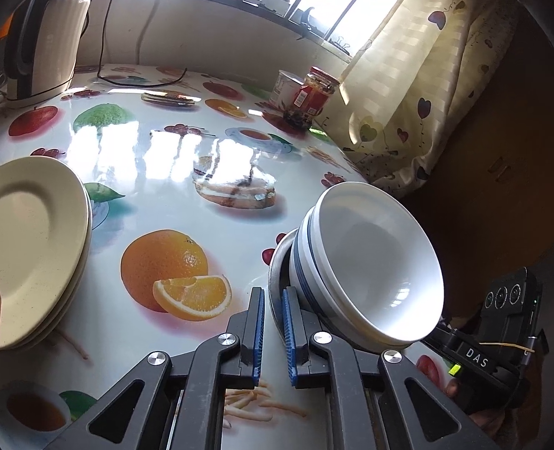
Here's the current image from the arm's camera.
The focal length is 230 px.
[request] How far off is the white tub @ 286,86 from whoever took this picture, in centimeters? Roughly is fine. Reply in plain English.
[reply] The depth of the white tub @ 286,86 is 43 cm.
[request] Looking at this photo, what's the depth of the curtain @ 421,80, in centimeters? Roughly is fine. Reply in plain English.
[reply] In camera coordinates, the curtain @ 421,80 has a depth of 47 cm.
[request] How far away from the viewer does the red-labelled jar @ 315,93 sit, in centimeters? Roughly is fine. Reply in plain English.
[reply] The distance from the camera to the red-labelled jar @ 315,93 is 38 cm.
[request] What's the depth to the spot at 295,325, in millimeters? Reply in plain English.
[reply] Seen from the camera, the spot at 295,325 lies at a depth of 83 mm.
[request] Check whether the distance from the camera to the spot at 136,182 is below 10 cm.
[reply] No.
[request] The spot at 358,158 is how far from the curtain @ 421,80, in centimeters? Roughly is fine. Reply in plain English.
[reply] The vector from the curtain @ 421,80 to the spot at 358,158 has a length of 34 cm.
